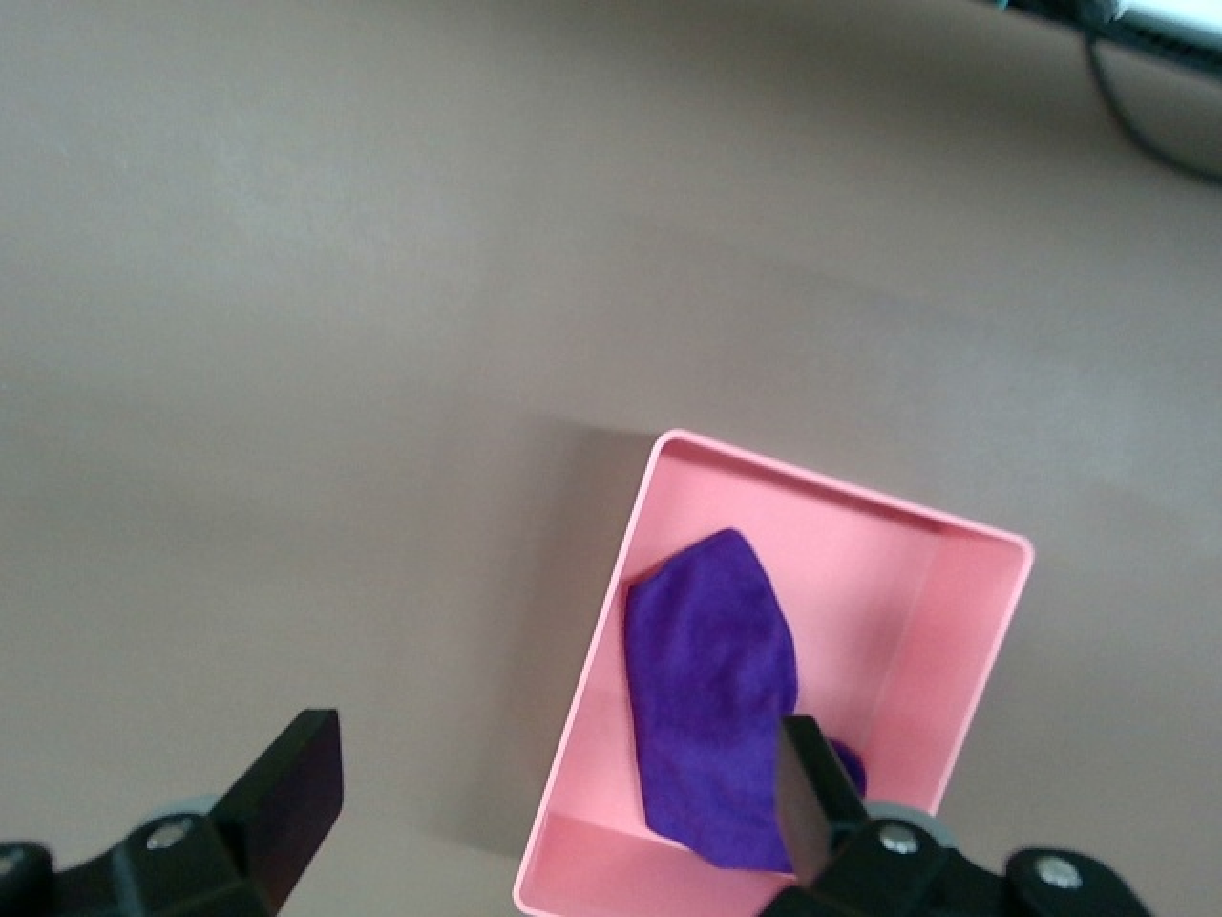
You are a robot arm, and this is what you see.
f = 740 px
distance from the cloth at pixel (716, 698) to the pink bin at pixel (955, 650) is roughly 168 mm
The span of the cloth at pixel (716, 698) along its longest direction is 247 mm.
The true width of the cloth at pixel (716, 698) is 123 mm.
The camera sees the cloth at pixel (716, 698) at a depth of 542 mm.
